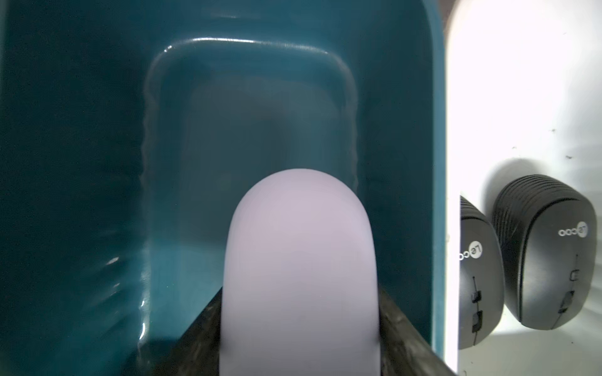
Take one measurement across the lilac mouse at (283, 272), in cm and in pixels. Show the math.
Physical size: about 5.1 cm
Edge pixels: (224, 272), (376, 272)
Size in the image = 376 - 224 = 152 px
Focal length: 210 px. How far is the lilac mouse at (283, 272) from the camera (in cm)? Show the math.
Distance = focal length * physical size / size in the image = 210 * 5.1 / 152 = 7.0 cm
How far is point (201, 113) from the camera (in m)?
0.135
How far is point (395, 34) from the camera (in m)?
0.098
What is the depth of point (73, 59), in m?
0.093
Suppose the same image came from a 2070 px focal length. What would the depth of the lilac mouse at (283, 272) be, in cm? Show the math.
Distance = focal length * physical size / size in the image = 2070 * 5.1 / 152 = 69.5 cm
